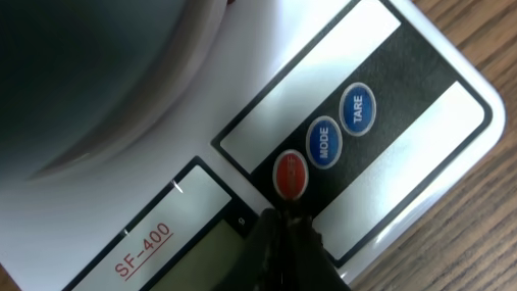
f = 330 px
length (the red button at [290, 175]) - 15 mm
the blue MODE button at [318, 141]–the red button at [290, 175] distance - 14 mm
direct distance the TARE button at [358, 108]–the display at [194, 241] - 66 mm
